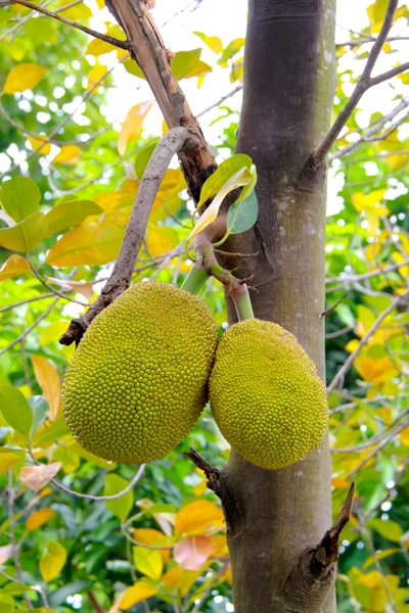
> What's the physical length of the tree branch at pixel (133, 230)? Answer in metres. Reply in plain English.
Judging from the image, the tree branch at pixel (133, 230) is about 0.36 metres long.
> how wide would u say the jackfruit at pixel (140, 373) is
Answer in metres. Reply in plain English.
The jackfruit at pixel (140, 373) is roughly 0.21 metres across.
